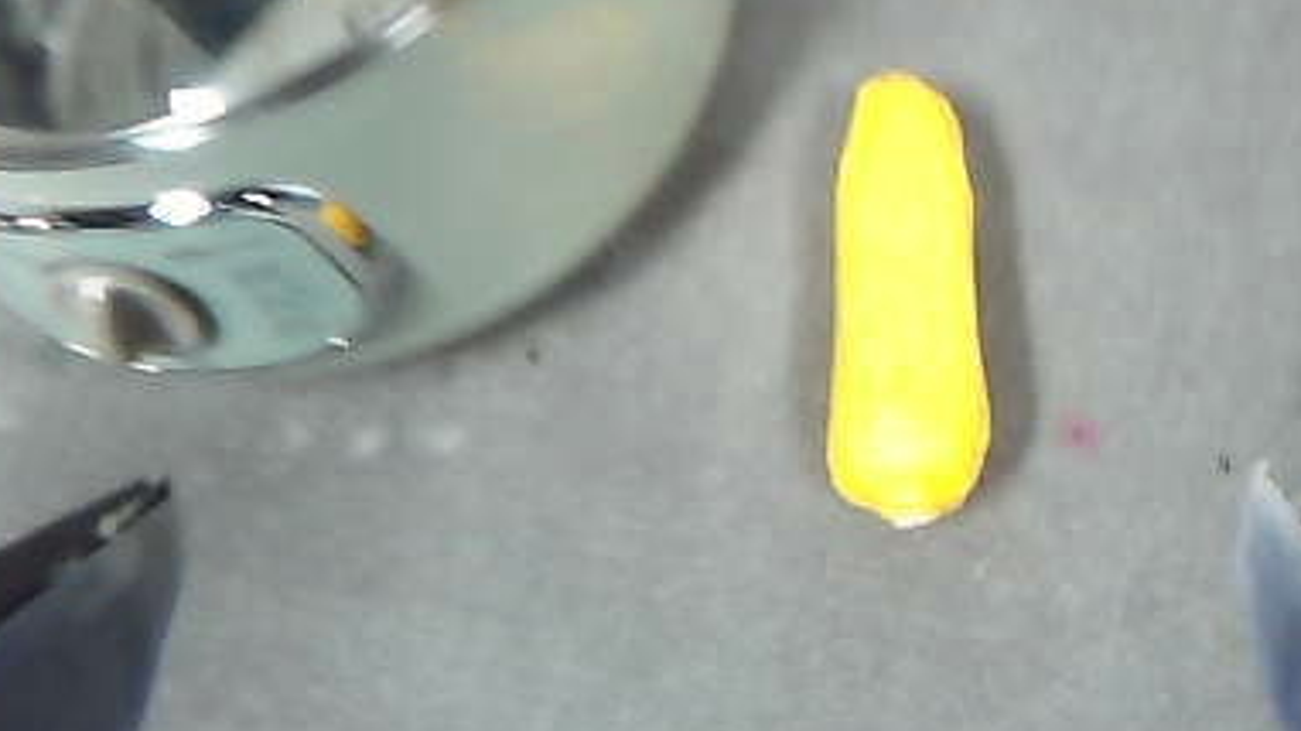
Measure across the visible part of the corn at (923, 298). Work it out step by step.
Actual size: about 3.9 cm
Endpoints: (834, 298), (981, 298)
Apparent size = 981 - 834 = 147 px
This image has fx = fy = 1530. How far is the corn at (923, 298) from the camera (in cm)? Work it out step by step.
Distance = focal length * actual size / apparent size = 1530 * 3.9 / 147 = 40.6 cm
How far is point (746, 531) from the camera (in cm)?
41.1
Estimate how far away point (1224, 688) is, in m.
0.36
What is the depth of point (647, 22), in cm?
41.0
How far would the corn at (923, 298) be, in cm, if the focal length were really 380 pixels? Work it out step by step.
Distance = focal length * actual size / apparent size = 380 * 3.9 / 147 = 10.1 cm
